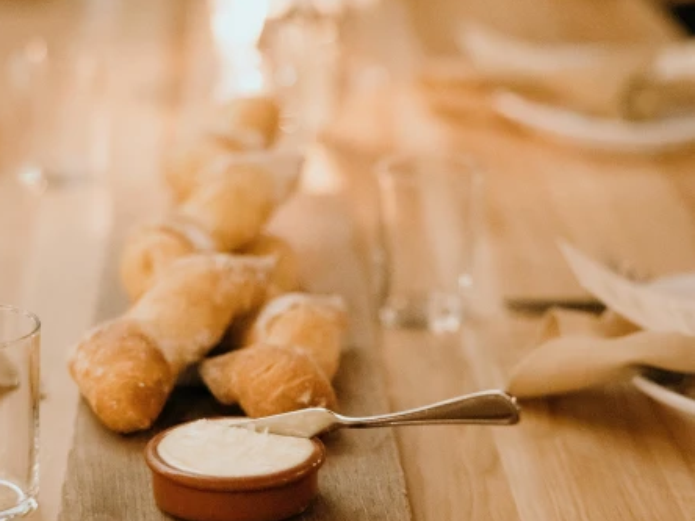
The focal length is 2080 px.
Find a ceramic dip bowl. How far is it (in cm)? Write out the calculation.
Pixel: (232, 473)
Edge pixels: (149, 467), (316, 477)
Span in pixels = sqrt((316 - 149)^2 + (477 - 467)^2) = 167 px
True span: about 7.1 cm
Distance from the camera = focal length * true span / span in pixels = 2080 * 7.1 / 167 = 88.4 cm
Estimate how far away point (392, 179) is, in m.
1.16
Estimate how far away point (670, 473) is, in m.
0.98
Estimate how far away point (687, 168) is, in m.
1.44
